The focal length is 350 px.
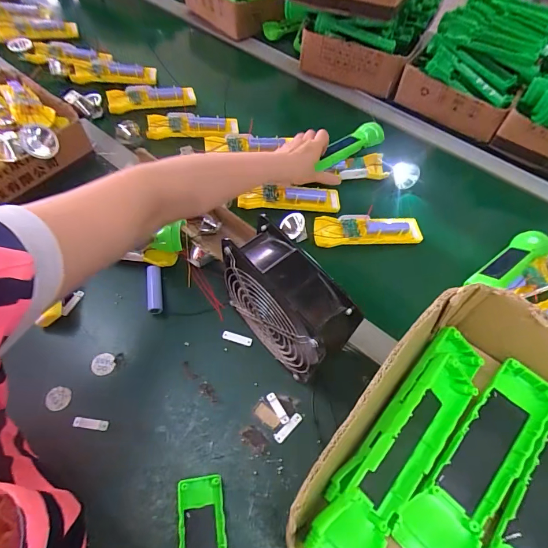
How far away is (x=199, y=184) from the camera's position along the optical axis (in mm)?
385

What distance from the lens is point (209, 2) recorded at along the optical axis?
810mm

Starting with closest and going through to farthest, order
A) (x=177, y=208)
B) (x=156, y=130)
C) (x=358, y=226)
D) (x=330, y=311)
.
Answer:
(x=330, y=311) < (x=177, y=208) < (x=358, y=226) < (x=156, y=130)

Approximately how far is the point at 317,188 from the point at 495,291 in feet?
1.168

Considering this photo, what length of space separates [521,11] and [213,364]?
0.917m

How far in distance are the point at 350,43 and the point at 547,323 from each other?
2.121 feet

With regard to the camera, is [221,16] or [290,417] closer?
[290,417]

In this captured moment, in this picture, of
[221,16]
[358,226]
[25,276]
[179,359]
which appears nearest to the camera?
[25,276]

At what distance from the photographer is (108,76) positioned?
2.289 feet

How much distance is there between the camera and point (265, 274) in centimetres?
31.9

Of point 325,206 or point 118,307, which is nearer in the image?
point 118,307

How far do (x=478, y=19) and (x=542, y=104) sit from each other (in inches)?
9.15

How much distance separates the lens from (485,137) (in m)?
0.668

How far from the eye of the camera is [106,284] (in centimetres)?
47.3

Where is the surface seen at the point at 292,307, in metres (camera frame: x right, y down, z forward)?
(0.016, 0.030, 0.303)

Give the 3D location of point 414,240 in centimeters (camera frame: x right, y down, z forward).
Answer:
(21.4, -5.2, 53.2)

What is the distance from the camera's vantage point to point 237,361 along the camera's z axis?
1.405ft

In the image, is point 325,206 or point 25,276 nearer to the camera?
point 25,276

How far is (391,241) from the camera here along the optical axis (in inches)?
20.86

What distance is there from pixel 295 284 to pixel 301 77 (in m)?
0.660

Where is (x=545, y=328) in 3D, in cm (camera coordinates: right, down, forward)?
(19.7, 3.9, 25.2)

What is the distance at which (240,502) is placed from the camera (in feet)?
1.168

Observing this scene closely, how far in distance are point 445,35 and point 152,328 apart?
72.8cm
